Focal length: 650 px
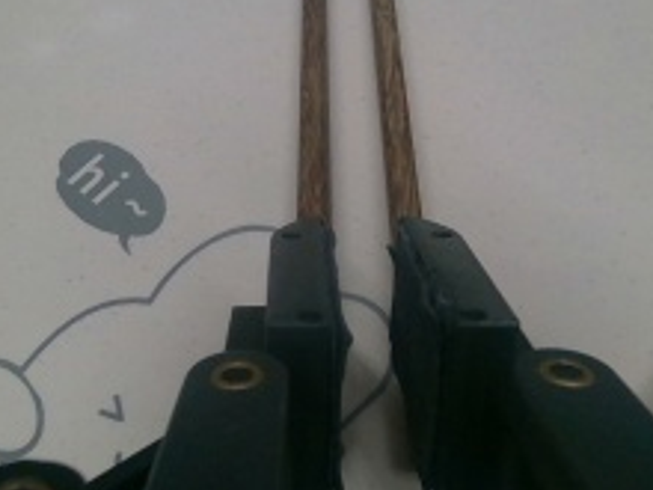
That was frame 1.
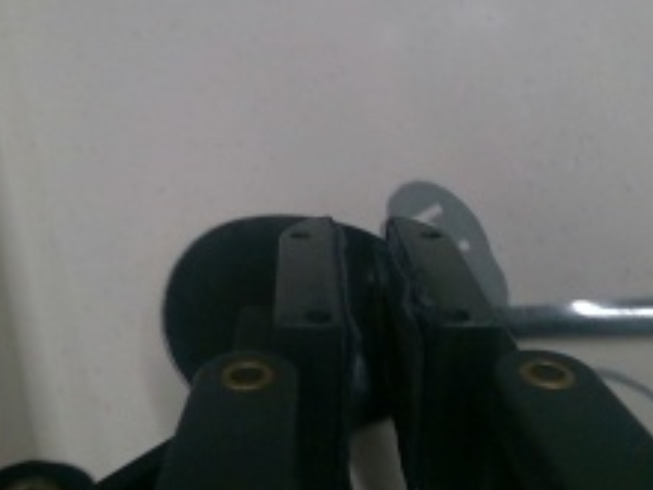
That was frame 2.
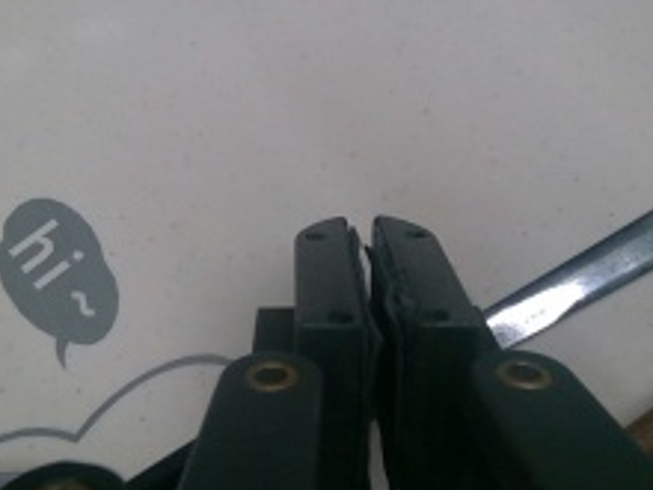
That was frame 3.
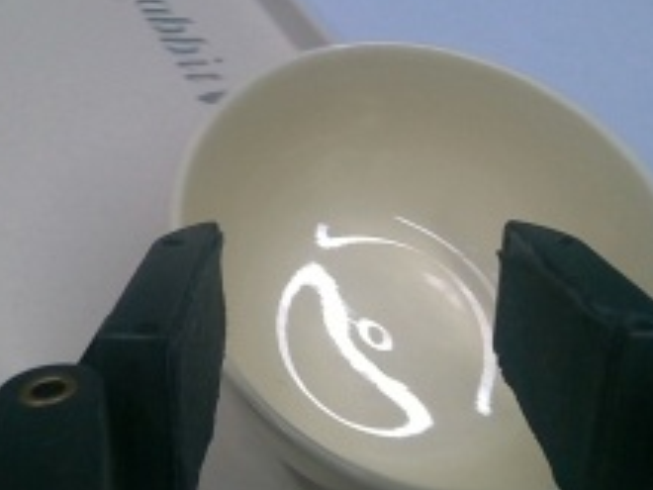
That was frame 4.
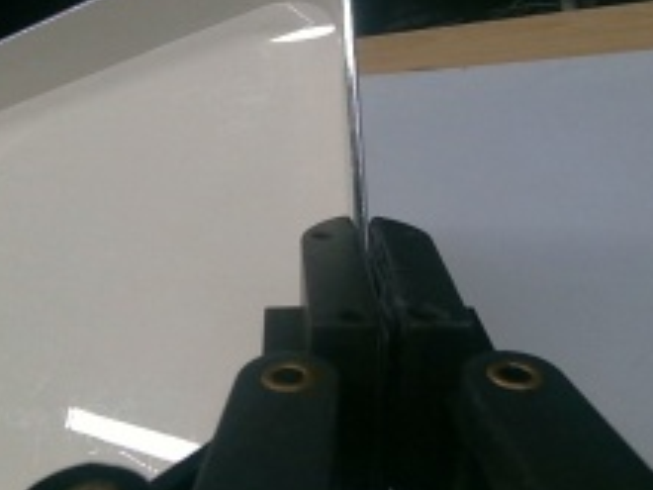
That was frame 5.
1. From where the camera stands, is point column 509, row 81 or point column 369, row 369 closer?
point column 369, row 369
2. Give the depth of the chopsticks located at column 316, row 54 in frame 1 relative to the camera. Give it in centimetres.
16.0
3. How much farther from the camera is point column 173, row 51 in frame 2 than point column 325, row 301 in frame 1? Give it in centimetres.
6.5
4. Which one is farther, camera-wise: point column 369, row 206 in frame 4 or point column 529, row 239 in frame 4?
point column 369, row 206 in frame 4
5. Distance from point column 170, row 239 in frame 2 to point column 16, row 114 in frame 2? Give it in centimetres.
5.1
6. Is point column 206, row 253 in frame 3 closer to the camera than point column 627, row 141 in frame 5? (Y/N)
Y.
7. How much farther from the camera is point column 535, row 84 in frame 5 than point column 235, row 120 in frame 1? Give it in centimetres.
20.4
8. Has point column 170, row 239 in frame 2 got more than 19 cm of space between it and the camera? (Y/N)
N.
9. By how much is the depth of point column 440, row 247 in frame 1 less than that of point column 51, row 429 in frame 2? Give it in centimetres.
2.2
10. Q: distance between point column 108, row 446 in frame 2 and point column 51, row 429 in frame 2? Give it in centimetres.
1.1
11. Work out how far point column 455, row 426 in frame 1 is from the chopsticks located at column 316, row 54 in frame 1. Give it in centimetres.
10.9
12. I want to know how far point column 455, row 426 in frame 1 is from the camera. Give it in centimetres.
7.7
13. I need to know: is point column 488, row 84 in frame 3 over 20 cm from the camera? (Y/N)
N.
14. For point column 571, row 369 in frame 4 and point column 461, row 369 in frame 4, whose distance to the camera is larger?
point column 461, row 369 in frame 4
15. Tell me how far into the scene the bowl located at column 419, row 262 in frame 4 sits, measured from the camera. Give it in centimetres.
21.2
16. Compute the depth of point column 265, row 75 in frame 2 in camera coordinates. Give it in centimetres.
13.9
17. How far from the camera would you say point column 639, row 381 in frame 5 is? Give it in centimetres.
21.0
